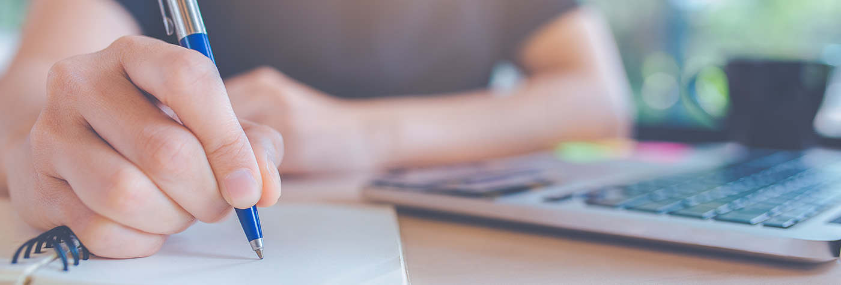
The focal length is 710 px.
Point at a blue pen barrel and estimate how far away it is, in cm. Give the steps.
Location: (241, 213)
Edges: (196, 33), (255, 238)
Apparent size = √((255 - 196)² + (238 - 33)²) = 213 px
Real size ≈ 9.0 cm
Depth = focal length · real size / apparent size = 710 · 9.0 / 213 = 30.0 cm
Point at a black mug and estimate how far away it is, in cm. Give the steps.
Location: (775, 102)
Edges: (728, 114), (825, 89)
Apparent size = √((825 - 728)² + (114 - 89)²) = 100 px
Real size ≈ 8.0 cm
Depth = focal length · real size / apparent size = 710 · 8.0 / 100 = 56.8 cm
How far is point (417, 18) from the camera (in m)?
0.753
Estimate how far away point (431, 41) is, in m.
0.766
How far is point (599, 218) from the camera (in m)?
0.335
